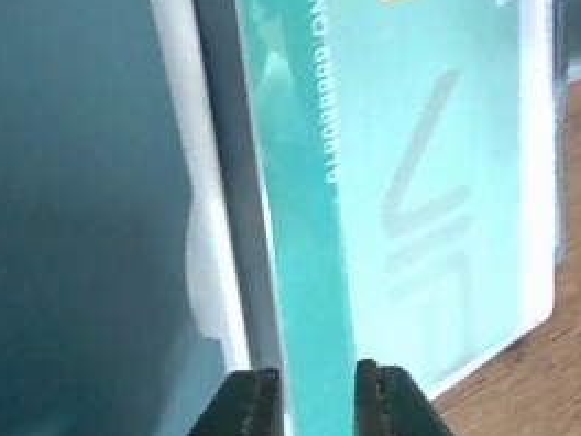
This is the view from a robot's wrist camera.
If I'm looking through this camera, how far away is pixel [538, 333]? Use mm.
204 mm

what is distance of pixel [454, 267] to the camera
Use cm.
14.7 cm

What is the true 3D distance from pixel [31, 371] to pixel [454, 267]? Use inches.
3.4 in

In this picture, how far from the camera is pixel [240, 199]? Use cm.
11.8 cm

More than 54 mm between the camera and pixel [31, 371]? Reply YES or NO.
YES

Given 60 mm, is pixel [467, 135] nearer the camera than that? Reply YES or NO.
NO

